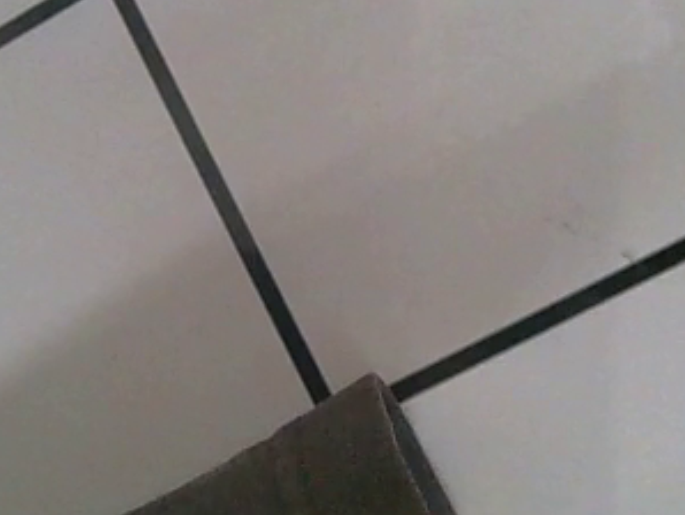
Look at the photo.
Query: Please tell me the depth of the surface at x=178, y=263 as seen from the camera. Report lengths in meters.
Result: Somewhere near 0.178 m.
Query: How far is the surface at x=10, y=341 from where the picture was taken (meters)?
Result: 0.182 m, roughly.
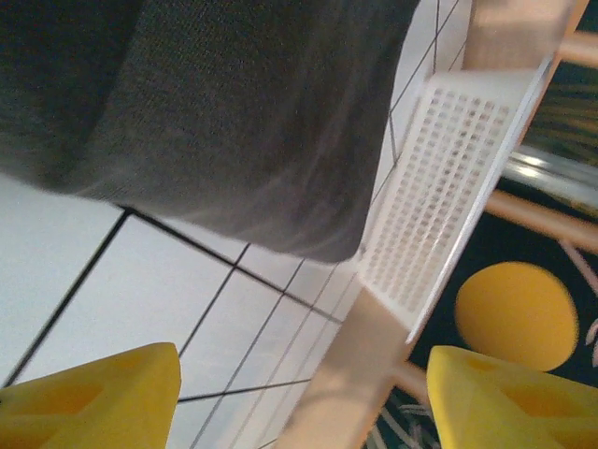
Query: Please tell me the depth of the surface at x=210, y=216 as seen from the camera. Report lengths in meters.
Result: Somewhere near 0.124 m.
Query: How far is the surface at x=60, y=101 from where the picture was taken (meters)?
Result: 0.082 m, roughly.
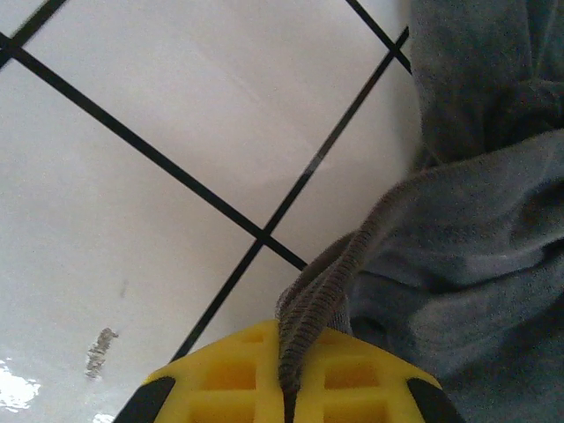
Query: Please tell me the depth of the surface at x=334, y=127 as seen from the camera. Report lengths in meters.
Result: Somewhere near 0.143 m.
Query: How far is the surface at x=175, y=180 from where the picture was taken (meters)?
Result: 0.123 m, roughly.
